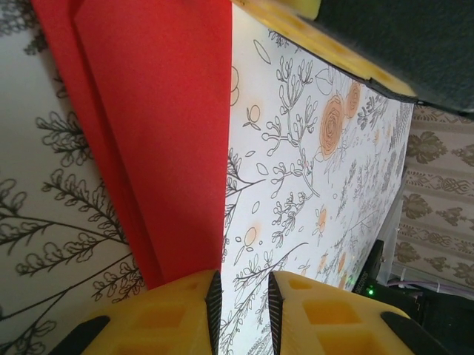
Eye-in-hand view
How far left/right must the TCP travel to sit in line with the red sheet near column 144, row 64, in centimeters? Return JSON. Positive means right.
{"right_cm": -2.4}

